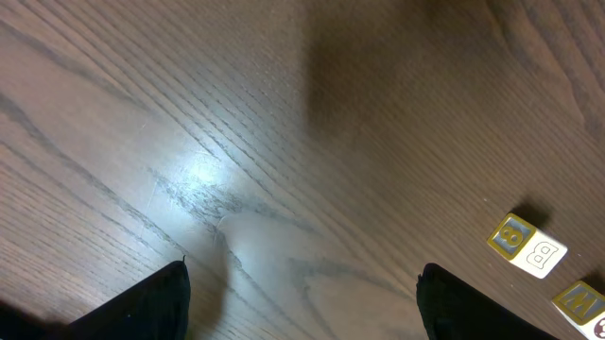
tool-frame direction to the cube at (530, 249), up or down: down
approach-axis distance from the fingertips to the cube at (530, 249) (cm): 9.4
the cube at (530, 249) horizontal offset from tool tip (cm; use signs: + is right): +15.6
